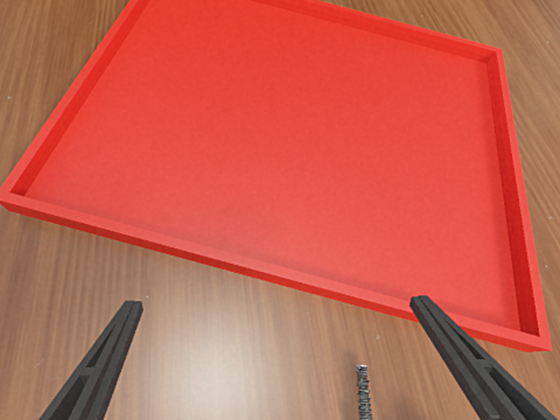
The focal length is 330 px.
Operator: Tell me which of the tray at [300, 158] and the bolt at [363, 393] sits nearer to the lens.
Robot: The bolt
Operator: Tell me which of the point at [144, 77] and the point at [183, 282] sits nearer to the lens.
Robot: The point at [183, 282]
Operator: Tell me which of the point at [147, 382] and the point at [84, 176] sits nearer to the lens.
Robot: The point at [147, 382]
Operator: Tell me which of the point at [247, 205] and the point at [288, 98] sits nearer to the lens.
Robot: The point at [247, 205]
Operator: What's the camera depth reading for the point at [257, 292] in millimeters?
Robot: Roughly 162 mm
